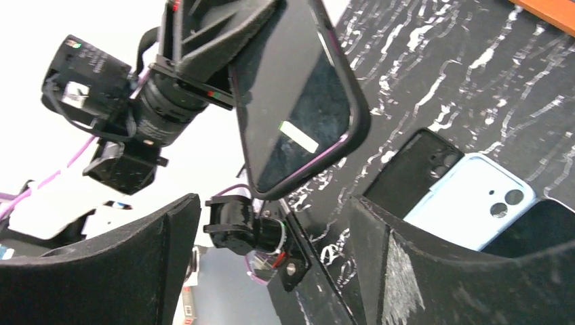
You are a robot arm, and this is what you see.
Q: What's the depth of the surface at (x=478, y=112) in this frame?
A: 329 mm
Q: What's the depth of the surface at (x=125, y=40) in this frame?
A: 562 mm
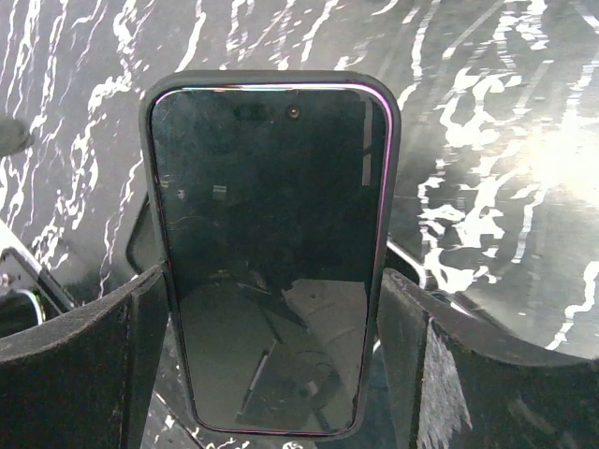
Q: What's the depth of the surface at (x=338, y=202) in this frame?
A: 122 mm
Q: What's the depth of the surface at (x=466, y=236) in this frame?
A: 230 mm
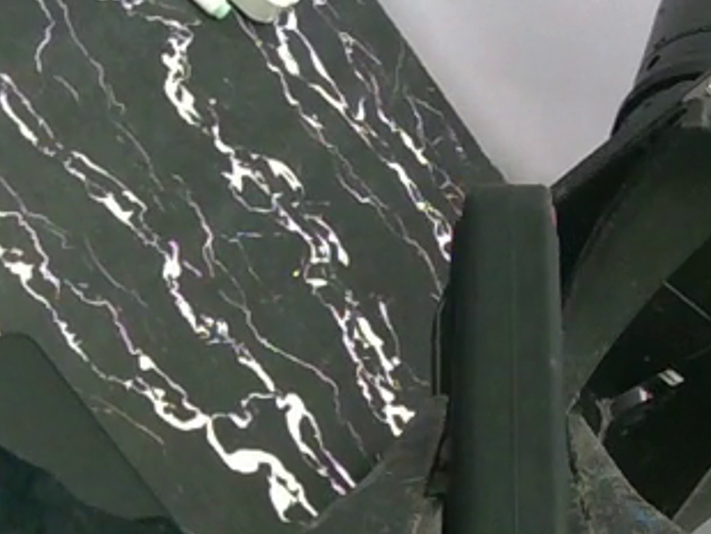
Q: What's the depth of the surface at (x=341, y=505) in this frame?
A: 101 mm
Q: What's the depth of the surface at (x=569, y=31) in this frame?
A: 765 mm
